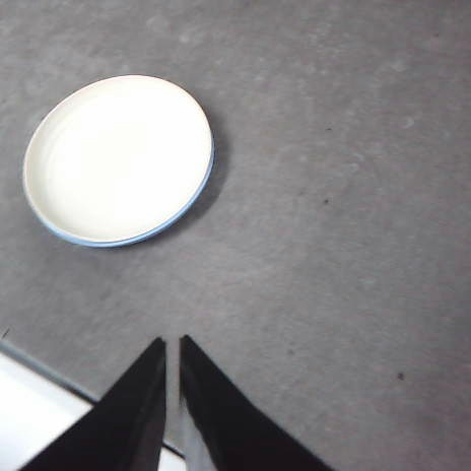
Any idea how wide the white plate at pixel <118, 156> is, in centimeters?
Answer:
20.5
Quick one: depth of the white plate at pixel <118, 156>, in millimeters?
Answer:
507
